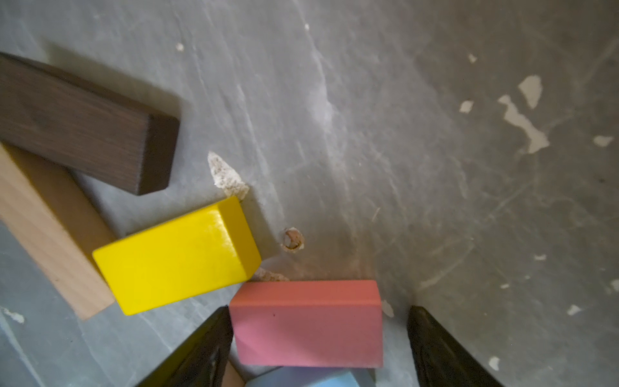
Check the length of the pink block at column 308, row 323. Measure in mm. About 60 millimeters
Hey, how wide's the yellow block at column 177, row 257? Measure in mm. About 30 millimeters
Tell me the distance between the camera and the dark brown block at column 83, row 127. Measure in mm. About 77 millimeters
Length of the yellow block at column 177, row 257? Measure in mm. About 62 millimeters
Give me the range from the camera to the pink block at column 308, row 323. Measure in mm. About 86 millimeters
